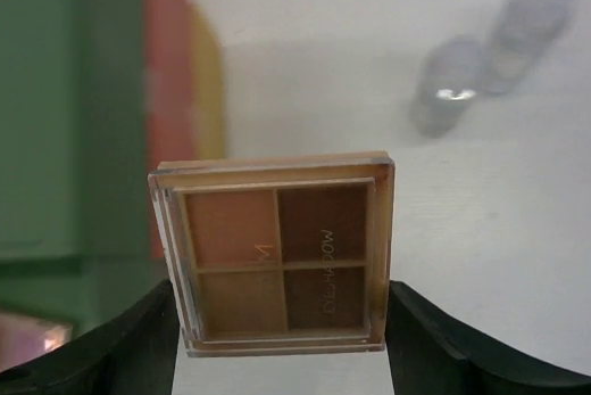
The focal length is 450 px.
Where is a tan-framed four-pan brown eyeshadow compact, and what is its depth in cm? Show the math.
Location: (277, 243)
Opposite edges: (167, 261), (389, 250)
Apparent span = √((389 − 167)² + (261 − 250)²) = 222 px
Physical span ≈ 6.3 cm
Distance from the camera = focal length × physical span ÷ apparent span = 450 × 6.3 ÷ 222 = 12.8 cm
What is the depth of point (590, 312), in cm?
34.7
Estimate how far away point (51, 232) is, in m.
0.188
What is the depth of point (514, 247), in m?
0.361
